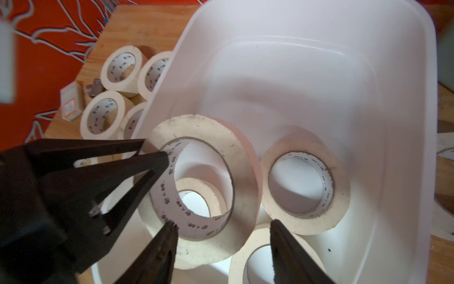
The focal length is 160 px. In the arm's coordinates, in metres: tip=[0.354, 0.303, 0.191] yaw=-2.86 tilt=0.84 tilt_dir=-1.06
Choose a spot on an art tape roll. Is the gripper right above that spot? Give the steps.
Art tape roll: at (312, 222)
Going straight down, the gripper lands at: (231, 223)
Offset right in the picture ≈ 0.082 m
Offset up in the picture ≈ -0.007 m
Picture right, in the arm's axes = (cos(yaw), sin(yaw)) = (cos(-2.86), sin(-2.86)) = (-0.961, -0.278)
Picture up, in the arm's axes = (-sin(yaw), cos(yaw)) = (0.278, -0.961)
Move = offset right * picture right + offset up * picture up = 0.082 * (-0.961, -0.278) + (-0.007) * (0.278, -0.961) = (-0.081, -0.016) m
Goal = tip + move = (0.354, 0.303) + (-0.081, -0.016) = (0.273, 0.287) m
Distance to move = sqrt((-0.081)^2 + (-0.016)^2) = 0.083 m
Lined up (within 0.02 m)? 0.083 >= 0.02, so no
